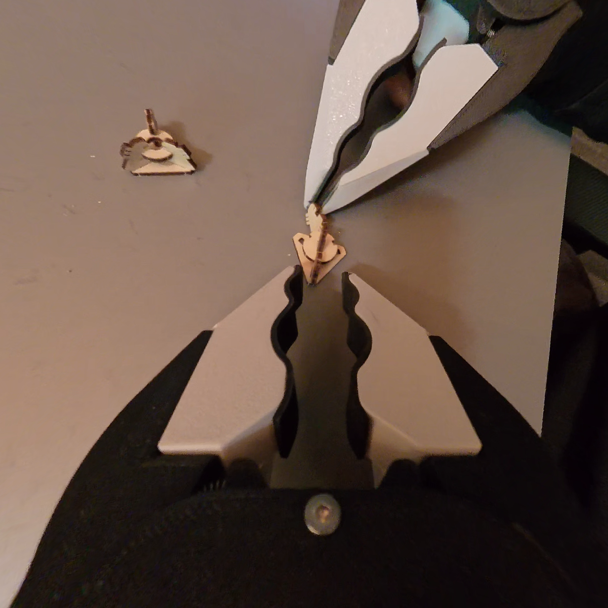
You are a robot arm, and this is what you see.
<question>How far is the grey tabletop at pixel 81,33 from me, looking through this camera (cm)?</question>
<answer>17.7cm</answer>
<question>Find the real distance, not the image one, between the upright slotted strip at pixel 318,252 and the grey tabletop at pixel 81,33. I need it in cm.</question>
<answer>17.4cm</answer>
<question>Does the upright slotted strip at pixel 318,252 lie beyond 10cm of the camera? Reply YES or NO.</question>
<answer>YES</answer>
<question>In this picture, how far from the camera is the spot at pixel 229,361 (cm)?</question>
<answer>8.6cm</answer>
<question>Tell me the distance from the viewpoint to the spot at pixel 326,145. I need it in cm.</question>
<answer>14.9cm</answer>
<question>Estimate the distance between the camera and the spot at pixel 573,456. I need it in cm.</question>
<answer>16.4cm</answer>
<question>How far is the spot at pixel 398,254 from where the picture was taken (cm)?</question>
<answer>17.9cm</answer>
